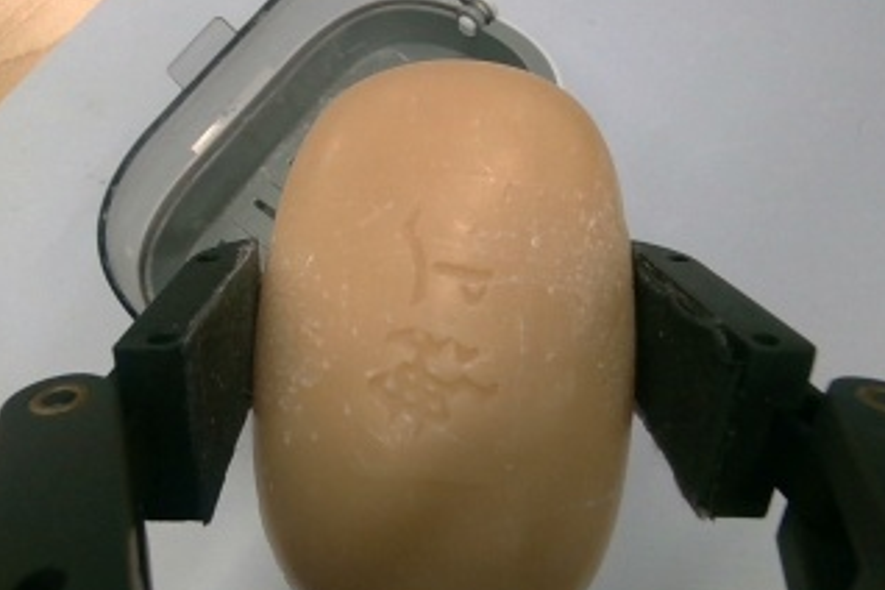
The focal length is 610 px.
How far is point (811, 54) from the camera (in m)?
0.208
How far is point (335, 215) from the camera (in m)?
0.086
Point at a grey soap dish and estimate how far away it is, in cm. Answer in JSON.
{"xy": [185, 173], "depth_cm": 17.2}
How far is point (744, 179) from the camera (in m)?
0.201
